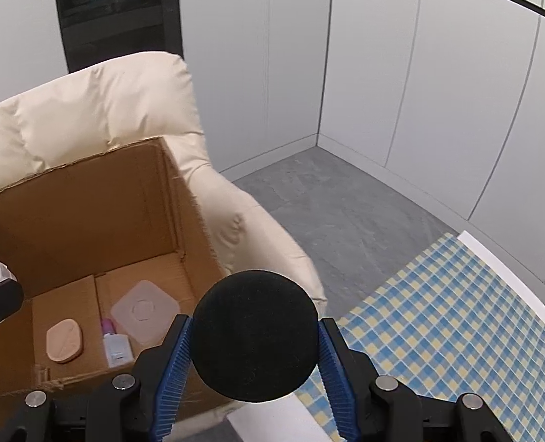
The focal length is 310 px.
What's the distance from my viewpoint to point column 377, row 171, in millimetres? 1437 millimetres
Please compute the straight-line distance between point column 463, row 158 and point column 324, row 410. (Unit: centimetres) 115.3 centimetres
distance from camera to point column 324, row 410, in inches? 11.5 inches
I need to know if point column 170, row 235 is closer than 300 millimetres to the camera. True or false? false
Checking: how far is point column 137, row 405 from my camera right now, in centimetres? 6.3 centimetres
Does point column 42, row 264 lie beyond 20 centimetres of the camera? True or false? true
